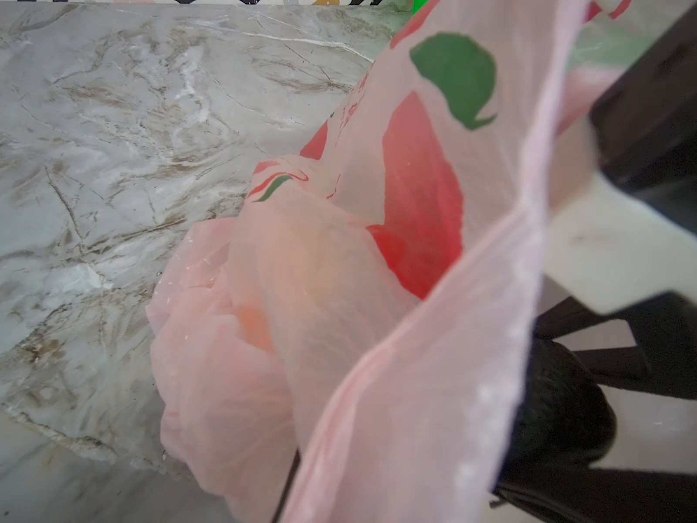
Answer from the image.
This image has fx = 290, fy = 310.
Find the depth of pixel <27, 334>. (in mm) 188 mm
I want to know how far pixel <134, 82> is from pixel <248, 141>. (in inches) 6.1 in
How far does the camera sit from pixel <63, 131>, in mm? 277 mm
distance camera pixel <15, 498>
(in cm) 14.8 cm
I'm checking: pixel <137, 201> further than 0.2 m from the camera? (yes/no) Yes
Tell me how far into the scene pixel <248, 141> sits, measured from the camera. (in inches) 12.7 in
